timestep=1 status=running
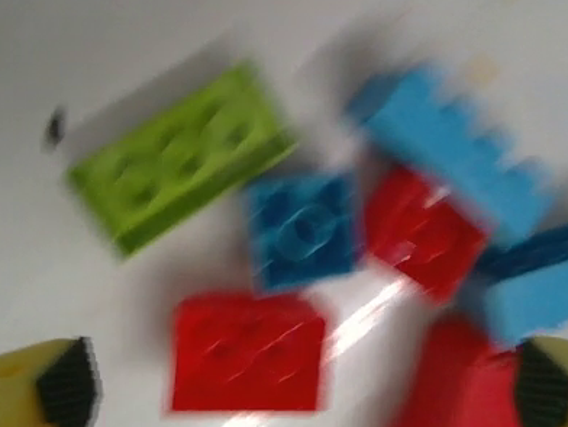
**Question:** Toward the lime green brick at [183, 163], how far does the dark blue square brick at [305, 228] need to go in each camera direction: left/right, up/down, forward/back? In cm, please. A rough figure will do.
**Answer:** 4cm to the left; 2cm up; 0cm back

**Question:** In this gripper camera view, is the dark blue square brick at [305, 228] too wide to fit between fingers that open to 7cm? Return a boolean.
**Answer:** false

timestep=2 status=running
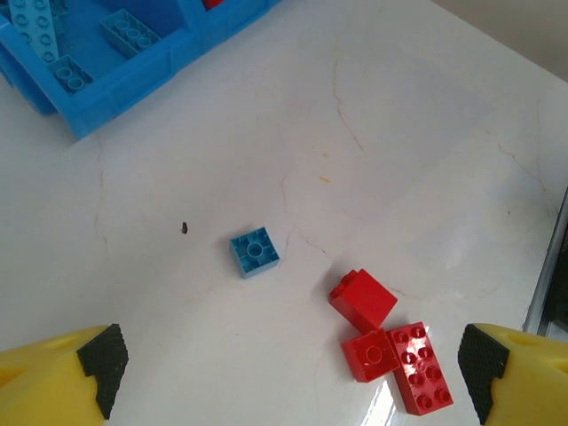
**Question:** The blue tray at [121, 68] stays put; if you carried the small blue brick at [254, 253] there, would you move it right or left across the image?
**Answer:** left

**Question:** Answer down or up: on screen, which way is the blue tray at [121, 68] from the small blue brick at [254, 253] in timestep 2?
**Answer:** up

